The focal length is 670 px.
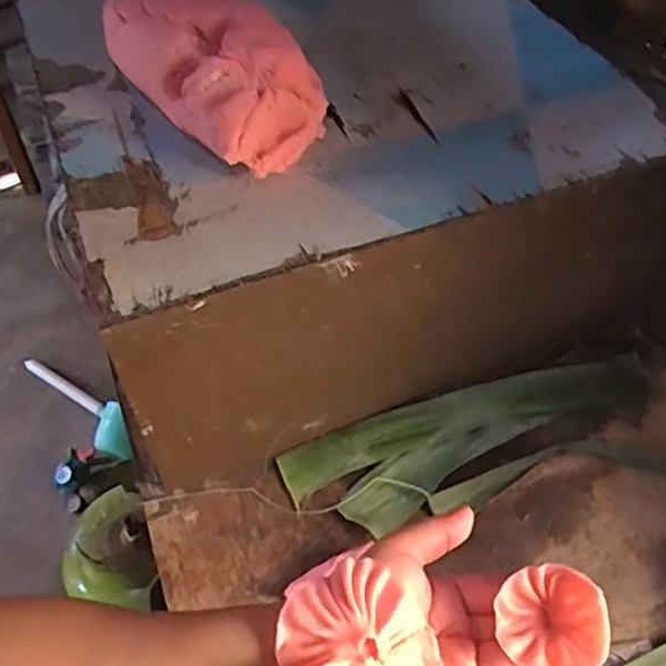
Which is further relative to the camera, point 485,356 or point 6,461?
point 6,461

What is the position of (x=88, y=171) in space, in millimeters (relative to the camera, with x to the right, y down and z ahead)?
(-191, -127, 527)

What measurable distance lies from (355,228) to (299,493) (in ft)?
0.866

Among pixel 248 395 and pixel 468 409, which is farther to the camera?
pixel 468 409

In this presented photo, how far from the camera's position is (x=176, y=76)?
51.4 cm

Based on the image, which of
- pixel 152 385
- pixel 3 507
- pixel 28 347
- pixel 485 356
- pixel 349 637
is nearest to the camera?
pixel 349 637

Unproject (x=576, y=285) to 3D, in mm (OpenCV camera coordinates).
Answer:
(228, -44, 616)

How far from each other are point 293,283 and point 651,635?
15.83 inches

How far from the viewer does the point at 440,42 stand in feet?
2.235

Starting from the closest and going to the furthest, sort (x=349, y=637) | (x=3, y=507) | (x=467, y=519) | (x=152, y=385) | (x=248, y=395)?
(x=349, y=637)
(x=467, y=519)
(x=152, y=385)
(x=248, y=395)
(x=3, y=507)

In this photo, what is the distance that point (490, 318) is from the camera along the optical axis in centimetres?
60.6

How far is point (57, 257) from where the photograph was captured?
0.986 m

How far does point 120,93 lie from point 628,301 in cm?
53.3

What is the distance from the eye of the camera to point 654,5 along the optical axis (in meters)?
0.787

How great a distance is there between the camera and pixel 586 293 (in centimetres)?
62.5

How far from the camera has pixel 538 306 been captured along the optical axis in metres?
0.618

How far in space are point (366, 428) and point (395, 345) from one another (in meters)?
0.108

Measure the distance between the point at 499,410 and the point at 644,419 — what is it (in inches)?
5.97

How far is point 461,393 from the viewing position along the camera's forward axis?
668 millimetres

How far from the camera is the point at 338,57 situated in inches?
24.70

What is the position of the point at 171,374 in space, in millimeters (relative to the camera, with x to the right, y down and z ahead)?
(-117, 30, 494)

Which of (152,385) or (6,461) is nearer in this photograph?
(152,385)

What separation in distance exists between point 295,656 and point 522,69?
549mm
